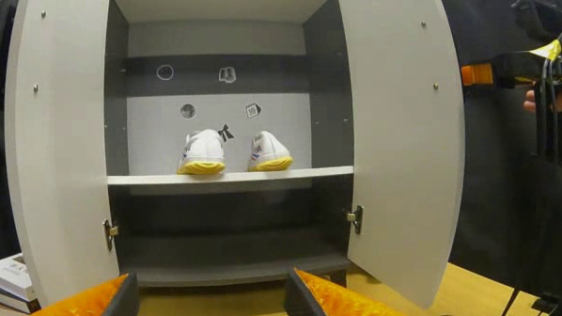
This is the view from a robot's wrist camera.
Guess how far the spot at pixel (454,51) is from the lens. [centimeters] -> 28.2 cm
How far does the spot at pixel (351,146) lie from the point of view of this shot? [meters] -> 0.557 m
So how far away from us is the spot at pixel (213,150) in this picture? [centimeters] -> 45.8 cm
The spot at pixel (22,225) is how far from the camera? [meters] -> 0.190 m
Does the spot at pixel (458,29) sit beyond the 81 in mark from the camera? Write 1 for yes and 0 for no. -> 0
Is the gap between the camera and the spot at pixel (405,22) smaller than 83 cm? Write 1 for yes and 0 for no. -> 1
